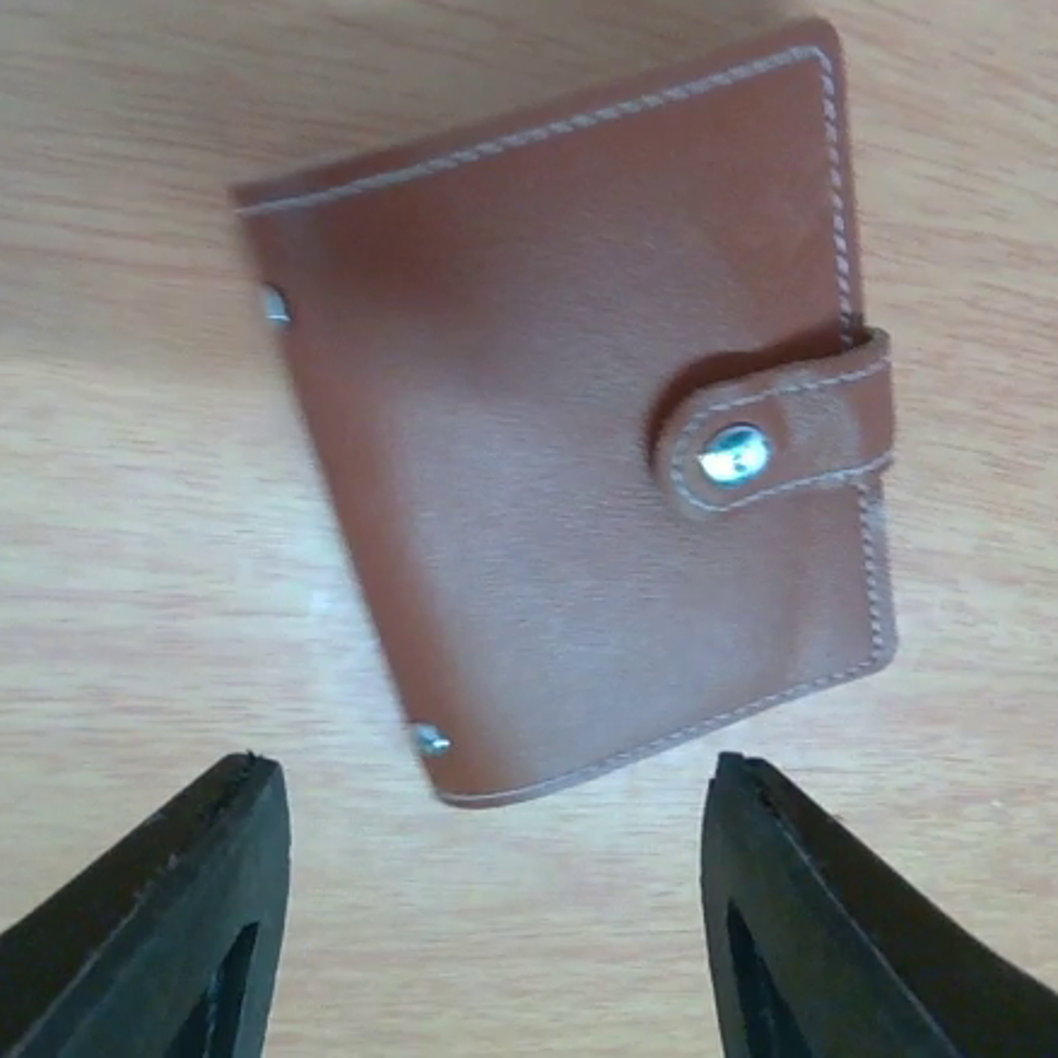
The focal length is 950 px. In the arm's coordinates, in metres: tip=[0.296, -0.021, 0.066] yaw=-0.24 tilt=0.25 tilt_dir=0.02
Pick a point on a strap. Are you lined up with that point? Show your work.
Strap: pixel (786, 418)
Where the gripper would land: (424, 593)
Offset right in the picture: about 0.051 m
Offset up in the picture: about 0.025 m
Picture right, in the arm's axes = (cos(yaw), sin(yaw)) = (cos(-0.24), sin(-0.24)) = (0.971, -0.238)
Picture up, in the arm's axes = (-sin(yaw), cos(yaw)) = (0.238, 0.971)
Move = offset right * picture right + offset up * picture up = 0.051 * (0.971, -0.238) + 0.025 * (0.238, 0.971) = (0.055, 0.012) m
Goal = tip + move = (0.296, -0.021) + (0.055, 0.012) = (0.351, -0.009) m
Length of the move = sqrt(0.055^2 + 0.012^2) = 0.056 m
Lined up (within 0.02 m)? 0.056 >= 0.02, so no
